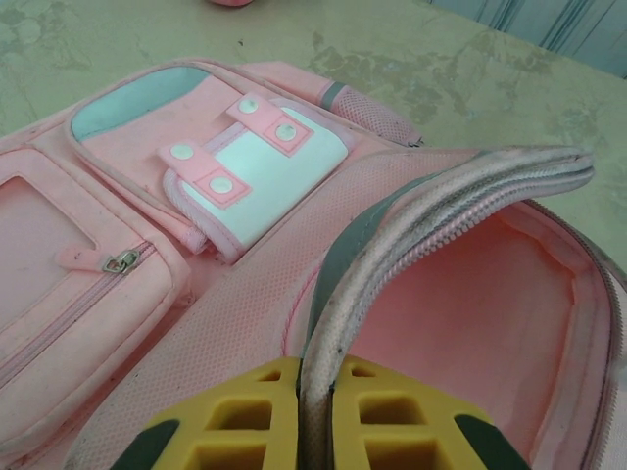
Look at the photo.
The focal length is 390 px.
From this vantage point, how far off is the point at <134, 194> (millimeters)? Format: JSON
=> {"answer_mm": 201}
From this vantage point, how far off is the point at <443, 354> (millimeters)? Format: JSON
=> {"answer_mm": 180}
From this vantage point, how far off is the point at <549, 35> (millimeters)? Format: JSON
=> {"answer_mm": 525}
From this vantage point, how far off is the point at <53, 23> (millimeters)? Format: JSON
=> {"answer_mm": 410}
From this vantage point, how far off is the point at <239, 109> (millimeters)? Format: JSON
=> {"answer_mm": 242}
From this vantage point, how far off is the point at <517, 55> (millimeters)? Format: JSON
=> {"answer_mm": 464}
